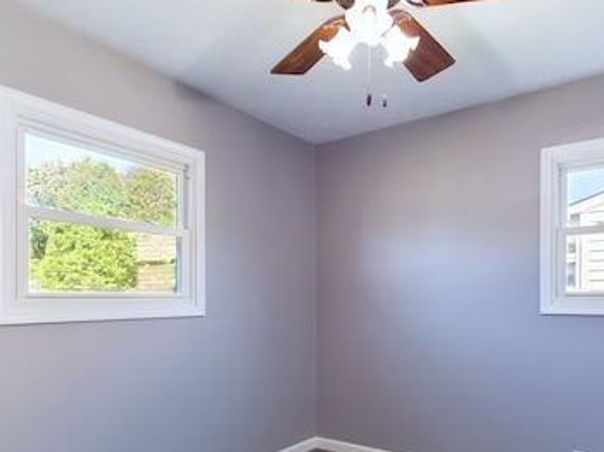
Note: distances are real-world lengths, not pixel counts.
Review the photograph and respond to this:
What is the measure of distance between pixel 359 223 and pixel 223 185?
1.07m

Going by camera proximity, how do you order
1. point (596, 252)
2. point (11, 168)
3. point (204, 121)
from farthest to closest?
point (204, 121) → point (596, 252) → point (11, 168)

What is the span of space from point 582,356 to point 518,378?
392mm

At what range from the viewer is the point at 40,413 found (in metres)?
2.14

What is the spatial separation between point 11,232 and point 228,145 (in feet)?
4.64

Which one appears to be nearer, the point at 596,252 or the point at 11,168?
the point at 11,168

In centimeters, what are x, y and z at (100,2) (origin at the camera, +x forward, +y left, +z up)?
(226, 84, 92)

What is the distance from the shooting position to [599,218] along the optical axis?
8.58 ft

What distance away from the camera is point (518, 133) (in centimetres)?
292

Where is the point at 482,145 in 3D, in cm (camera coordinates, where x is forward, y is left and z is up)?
(306, -118, 50)

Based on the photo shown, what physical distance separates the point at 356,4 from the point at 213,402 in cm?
232

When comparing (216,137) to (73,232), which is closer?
(73,232)

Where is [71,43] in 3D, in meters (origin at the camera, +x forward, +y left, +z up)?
(2.48, 1.06, 0.82)

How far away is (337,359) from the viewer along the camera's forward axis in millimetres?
3592

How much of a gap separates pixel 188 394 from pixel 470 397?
177 cm

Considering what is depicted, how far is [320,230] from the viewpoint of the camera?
383cm

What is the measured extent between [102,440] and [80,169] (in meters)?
1.34

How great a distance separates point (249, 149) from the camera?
3.36m

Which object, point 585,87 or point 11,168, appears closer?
point 11,168

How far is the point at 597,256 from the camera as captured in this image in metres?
2.58

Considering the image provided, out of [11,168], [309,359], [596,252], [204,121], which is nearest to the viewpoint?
[11,168]

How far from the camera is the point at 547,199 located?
2.75m

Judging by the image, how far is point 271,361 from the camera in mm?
3346
